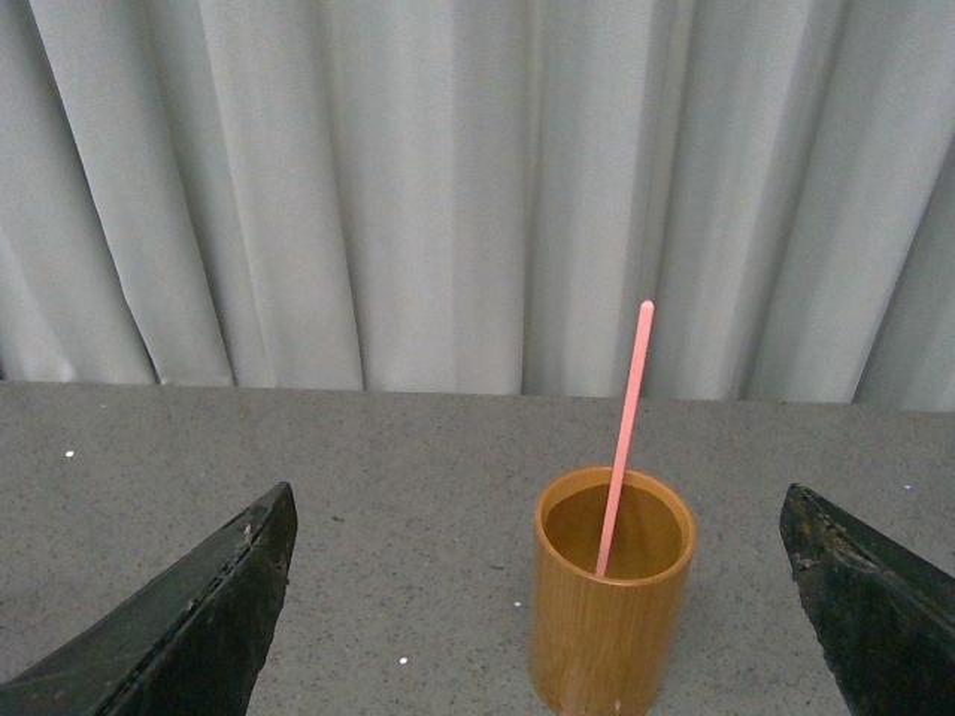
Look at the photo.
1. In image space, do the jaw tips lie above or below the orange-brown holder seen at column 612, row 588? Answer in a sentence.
The jaw tips appear above the orange-brown holder seen at column 612, row 588 in the frame.
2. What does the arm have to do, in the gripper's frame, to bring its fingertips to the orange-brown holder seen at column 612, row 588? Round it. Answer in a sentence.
For the jaws to reach the orange-brown holder, they need to travel 5 centimeters right, 15 centimeters down and 11 centimeters forward.
